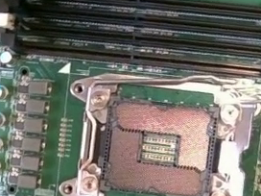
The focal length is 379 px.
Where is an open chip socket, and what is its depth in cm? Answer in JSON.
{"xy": [158, 143], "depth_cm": 20.5}
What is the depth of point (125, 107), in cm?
20.5
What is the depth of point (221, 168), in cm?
20.0
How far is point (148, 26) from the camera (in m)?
0.202
